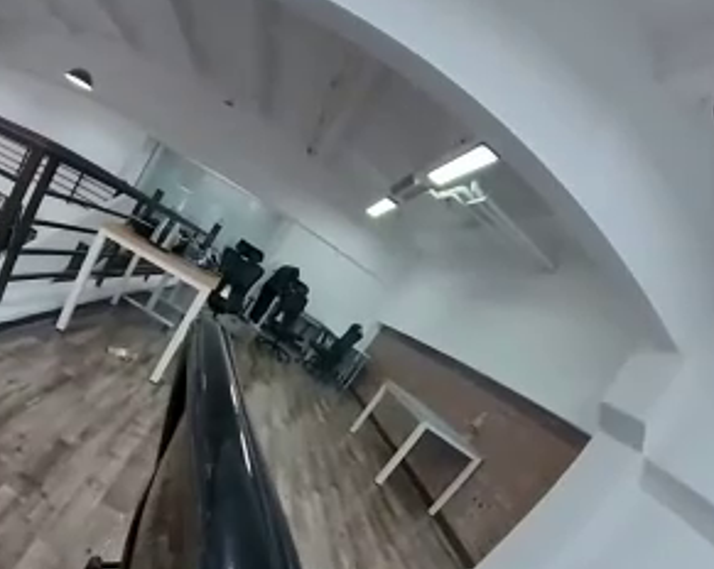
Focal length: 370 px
Does the spot at pixel (57, 548) or the spot at pixel (337, 376) sit farther from the camera? Answer: The spot at pixel (337, 376).
Which one is closer to the lens, the spot at pixel (352, 82) or the spot at pixel (239, 207), in this image? Answer: The spot at pixel (352, 82).
Which is nearest the camera out of the spot at pixel (119, 349) and the spot at pixel (18, 293)? Answer: The spot at pixel (18, 293).
Range to the spot at pixel (452, 447)? Answer: 3.62 meters.
If you stretched a string from the spot at pixel (337, 376) straight to the spot at pixel (18, 293), how long would it be? Answer: 5.03 meters.
Distance from the spot at pixel (119, 349) to the spot at pixel (452, 447)? Answer: 3.26 meters.
